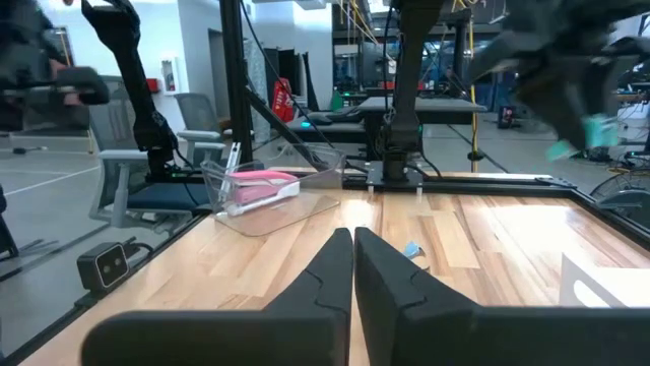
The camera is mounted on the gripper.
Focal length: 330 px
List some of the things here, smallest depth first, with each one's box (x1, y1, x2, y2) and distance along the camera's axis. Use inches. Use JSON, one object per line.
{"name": "pink and white object", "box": [225, 171, 300, 216], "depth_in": 25.4}
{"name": "clear plastic bin", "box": [201, 144, 345, 236], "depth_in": 26.2}
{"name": "gray office chair", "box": [89, 76, 209, 233], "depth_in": 58.9}
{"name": "gray office chair", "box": [175, 93, 222, 169], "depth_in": 90.4}
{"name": "fire extinguisher cabinet", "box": [161, 58, 180, 96], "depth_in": 194.9}

